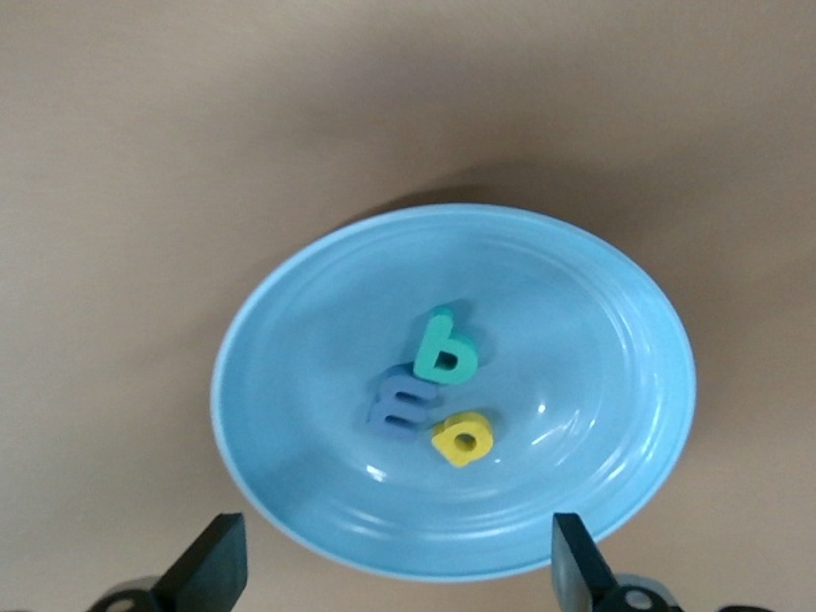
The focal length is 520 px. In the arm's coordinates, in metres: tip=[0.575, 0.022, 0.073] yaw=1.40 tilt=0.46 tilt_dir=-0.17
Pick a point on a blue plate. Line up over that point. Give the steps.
Blue plate: at (583, 385)
Where the gripper would land: (408, 390)
Offset right in the picture ≈ 0.076 m
Offset up in the picture ≈ -0.003 m
Picture right, in the arm's axes = (cos(yaw), sin(yaw)) = (cos(1.40), sin(1.40)) = (0.170, 0.985)
Picture up, in the arm's axes = (-sin(yaw), cos(yaw)) = (-0.985, 0.170)
Move = offset right · picture right + offset up · picture up = 0.076 · (0.170, 0.985) + (-0.003) · (-0.985, 0.170) = (0.016, 0.074) m
Goal = tip + move = (0.575, 0.022) + (0.016, 0.074) = (0.591, 0.096) m
Distance to move = √(0.016² + 0.074²) = 0.076 m
Lined up before the move (within 0.02 m)? 0.076 ≥ 0.02, so no
